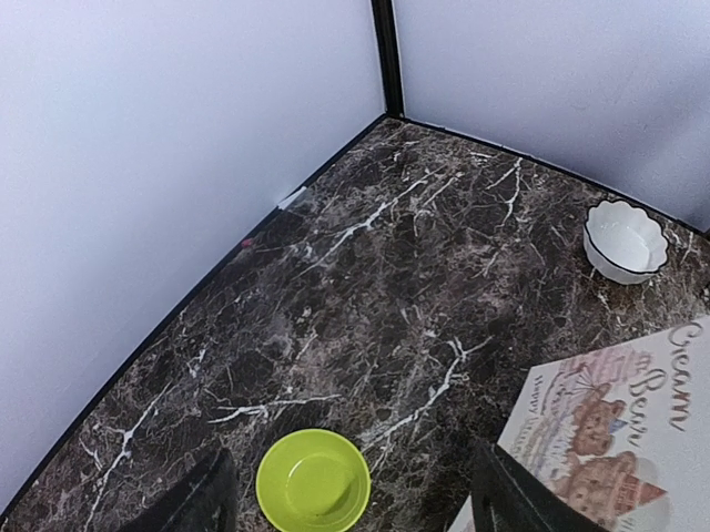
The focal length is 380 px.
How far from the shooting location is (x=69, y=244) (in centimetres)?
38.8

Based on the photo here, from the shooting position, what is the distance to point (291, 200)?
667mm

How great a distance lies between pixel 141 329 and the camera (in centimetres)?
52.4

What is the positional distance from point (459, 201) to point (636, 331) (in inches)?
13.01

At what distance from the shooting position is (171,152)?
1.508 ft

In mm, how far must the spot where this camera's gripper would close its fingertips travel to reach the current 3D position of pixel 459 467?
322

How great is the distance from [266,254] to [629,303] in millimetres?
536

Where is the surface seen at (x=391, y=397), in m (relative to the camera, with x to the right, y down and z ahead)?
(0.051, 0.147, 0.413)

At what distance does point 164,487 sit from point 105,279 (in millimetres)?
283

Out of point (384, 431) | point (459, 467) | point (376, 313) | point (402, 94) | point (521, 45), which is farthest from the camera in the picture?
point (402, 94)

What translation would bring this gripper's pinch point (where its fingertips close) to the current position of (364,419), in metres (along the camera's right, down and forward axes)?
(0.018, 0.115, 0.309)

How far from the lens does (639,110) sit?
45.9 cm

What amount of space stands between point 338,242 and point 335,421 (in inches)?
10.49

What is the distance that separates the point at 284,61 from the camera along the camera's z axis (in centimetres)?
53.7

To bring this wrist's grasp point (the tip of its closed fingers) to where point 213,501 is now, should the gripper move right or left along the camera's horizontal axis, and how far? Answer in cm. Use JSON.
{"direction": "left", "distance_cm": 3.2}

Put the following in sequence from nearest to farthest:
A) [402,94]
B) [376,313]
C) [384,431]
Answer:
[384,431] < [376,313] < [402,94]

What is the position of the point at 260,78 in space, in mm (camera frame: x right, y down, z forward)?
(-130, -287, 519)

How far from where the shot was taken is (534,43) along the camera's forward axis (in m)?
0.510

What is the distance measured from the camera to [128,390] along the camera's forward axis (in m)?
0.469

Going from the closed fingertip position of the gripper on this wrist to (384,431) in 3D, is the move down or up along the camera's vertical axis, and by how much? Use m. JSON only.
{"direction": "down", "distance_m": 0.126}

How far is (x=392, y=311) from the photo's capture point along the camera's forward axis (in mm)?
480

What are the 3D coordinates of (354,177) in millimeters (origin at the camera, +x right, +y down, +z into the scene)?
(15, -157, 654)

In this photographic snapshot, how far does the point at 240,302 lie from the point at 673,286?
64.1cm

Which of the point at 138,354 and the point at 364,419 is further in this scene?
the point at 138,354

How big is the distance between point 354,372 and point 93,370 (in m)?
0.394

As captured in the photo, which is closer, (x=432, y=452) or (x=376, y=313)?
(x=432, y=452)

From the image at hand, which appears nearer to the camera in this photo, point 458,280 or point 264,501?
point 264,501
